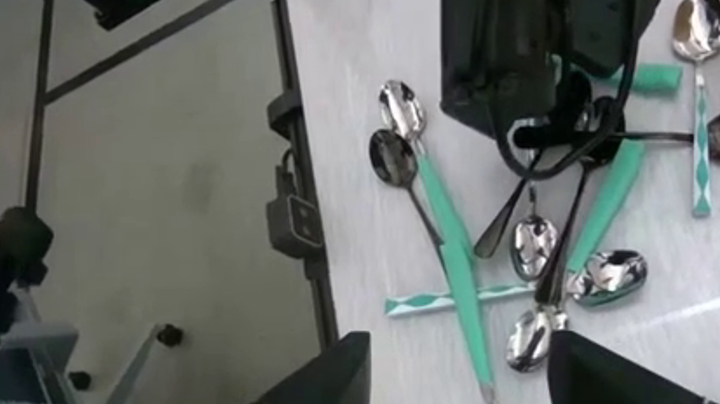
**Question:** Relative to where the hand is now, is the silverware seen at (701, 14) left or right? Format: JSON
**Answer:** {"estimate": "right"}

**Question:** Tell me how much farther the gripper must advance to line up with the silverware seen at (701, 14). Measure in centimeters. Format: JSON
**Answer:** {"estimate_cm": 36.7}

